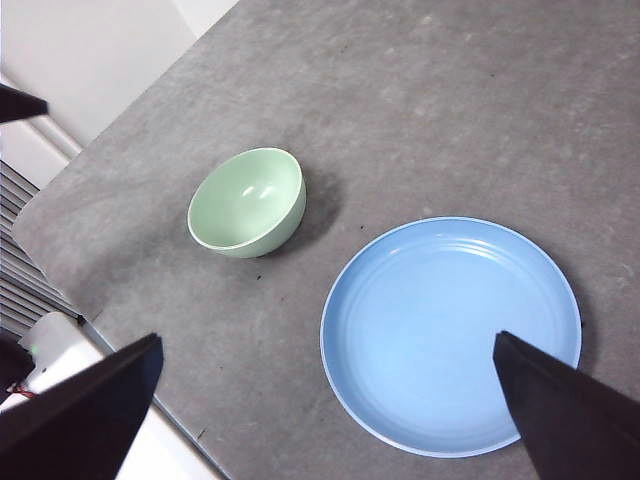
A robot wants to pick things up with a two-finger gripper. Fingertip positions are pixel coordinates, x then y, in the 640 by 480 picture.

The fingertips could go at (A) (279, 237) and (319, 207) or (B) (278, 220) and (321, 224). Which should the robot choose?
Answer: B

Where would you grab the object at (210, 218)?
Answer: [[260, 195], [302, 156]]

